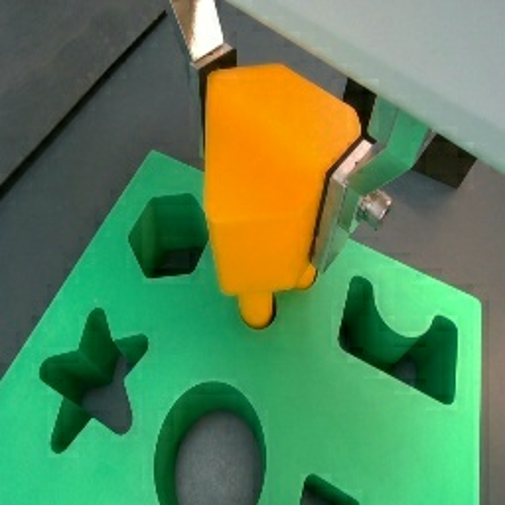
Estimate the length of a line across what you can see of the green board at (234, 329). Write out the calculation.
Physical span ≈ 24.9 cm
Edge pixels: (36, 329), (480, 329)
Apparent span = 480 - 36 = 444 px
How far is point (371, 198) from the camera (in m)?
0.106
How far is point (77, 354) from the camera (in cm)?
16.9
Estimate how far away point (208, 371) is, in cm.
16.2
